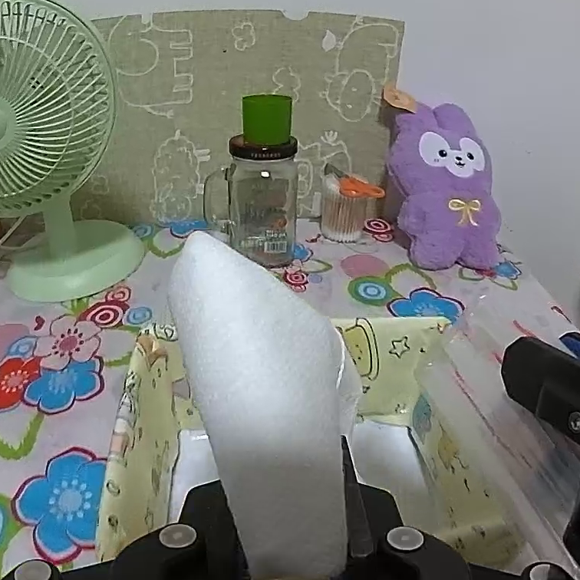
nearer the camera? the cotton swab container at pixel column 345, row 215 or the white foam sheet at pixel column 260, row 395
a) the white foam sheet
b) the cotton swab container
a) the white foam sheet
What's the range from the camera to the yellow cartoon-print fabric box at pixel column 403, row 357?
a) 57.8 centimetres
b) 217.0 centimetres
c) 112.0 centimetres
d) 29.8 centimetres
d) 29.8 centimetres
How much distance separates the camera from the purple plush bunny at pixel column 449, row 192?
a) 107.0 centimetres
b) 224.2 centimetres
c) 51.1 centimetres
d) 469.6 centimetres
c) 51.1 centimetres
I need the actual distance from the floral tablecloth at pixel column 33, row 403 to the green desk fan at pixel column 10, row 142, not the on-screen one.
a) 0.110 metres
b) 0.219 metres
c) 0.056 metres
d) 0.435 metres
b) 0.219 metres
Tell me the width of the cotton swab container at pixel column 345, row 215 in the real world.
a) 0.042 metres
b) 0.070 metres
b) 0.070 metres
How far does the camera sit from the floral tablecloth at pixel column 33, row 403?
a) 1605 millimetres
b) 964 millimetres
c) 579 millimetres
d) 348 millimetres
d) 348 millimetres
